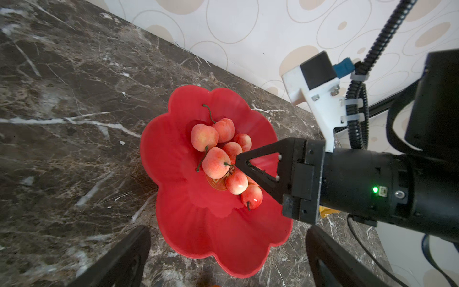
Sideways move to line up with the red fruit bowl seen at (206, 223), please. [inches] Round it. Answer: left: 1 inch
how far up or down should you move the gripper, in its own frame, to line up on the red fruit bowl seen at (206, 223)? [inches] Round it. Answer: down: 4 inches
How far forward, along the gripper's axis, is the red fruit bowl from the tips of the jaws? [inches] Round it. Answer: 3 inches
